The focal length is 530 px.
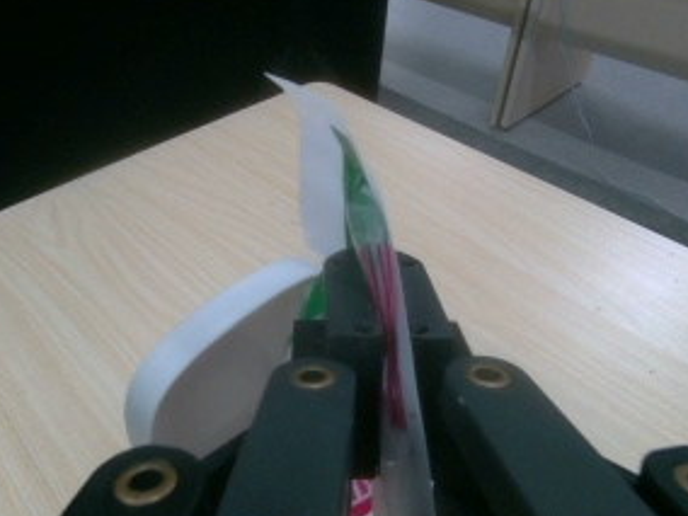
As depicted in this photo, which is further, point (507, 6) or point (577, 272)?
point (507, 6)

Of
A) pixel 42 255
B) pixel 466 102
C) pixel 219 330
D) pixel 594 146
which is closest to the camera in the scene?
pixel 219 330

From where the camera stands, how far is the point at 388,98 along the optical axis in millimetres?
2111

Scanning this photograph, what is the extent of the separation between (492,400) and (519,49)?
6.091 ft

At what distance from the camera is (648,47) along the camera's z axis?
1.521m

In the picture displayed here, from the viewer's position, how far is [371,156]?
0.517 m

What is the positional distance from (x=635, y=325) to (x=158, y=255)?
0.350 m

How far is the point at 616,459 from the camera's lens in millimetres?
299

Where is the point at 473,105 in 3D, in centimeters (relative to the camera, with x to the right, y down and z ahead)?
(50.5, -59.8, 208.1)

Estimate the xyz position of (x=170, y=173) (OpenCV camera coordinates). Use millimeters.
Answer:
(-162, -79, 484)

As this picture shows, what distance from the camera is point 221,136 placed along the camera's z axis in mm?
532

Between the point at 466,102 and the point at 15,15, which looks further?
the point at 466,102

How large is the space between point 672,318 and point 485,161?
21.6 centimetres

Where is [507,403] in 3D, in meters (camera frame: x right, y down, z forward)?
(0.020, 0.018, 0.065)

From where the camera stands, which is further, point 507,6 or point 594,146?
point 594,146

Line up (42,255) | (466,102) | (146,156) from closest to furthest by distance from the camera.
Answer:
(42,255) < (146,156) < (466,102)

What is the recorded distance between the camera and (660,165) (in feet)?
5.941

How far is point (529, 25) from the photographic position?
1.646 m

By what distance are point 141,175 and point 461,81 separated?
1.993 meters

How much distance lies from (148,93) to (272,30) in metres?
0.353

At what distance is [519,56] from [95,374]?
1733mm

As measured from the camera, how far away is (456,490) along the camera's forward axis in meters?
0.070

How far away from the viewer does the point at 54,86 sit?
88.7 centimetres
